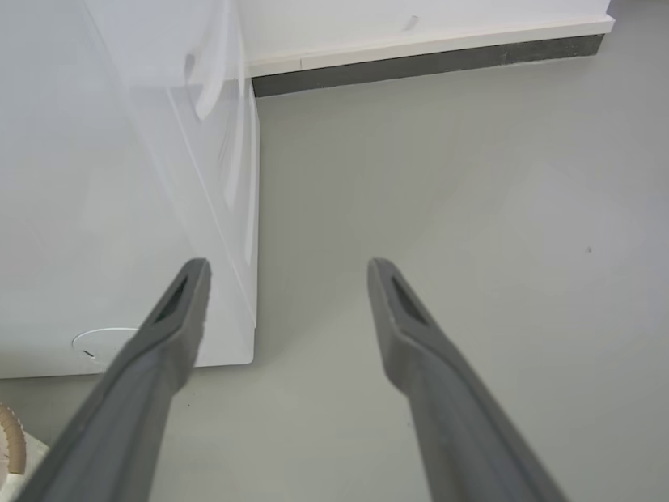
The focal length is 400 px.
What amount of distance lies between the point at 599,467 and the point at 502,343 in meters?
0.142

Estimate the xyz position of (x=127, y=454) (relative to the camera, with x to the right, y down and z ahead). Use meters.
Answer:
(-0.033, 0.033, 0.060)

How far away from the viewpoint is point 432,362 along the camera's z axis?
81 millimetres

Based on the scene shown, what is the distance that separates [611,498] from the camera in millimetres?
387

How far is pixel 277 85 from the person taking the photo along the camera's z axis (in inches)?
32.34

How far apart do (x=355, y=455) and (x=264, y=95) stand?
2.305 ft

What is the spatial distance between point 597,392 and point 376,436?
23.6 cm

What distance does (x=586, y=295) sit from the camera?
52.1 cm

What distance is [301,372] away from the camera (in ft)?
1.542

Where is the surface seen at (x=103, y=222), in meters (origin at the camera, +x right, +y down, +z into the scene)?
(-0.147, -0.019, 0.238)

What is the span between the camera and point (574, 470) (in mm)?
401

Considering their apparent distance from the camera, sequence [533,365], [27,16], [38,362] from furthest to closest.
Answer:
[533,365] > [38,362] > [27,16]

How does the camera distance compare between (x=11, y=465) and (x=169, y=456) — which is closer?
(x=11, y=465)

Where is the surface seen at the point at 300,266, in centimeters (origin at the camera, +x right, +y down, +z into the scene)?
(-4.9, 2.2, 56.5)

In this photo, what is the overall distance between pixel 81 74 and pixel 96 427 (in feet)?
0.546

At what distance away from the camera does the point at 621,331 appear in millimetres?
490

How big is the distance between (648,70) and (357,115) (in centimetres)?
55.9

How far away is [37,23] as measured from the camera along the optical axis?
14.4 centimetres

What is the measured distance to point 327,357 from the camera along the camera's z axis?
481 mm

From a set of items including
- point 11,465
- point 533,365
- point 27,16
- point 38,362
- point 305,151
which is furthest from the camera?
point 305,151

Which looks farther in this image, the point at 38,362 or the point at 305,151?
the point at 305,151

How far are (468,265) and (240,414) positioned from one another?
0.345 meters

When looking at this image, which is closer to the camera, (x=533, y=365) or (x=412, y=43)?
(x=533, y=365)
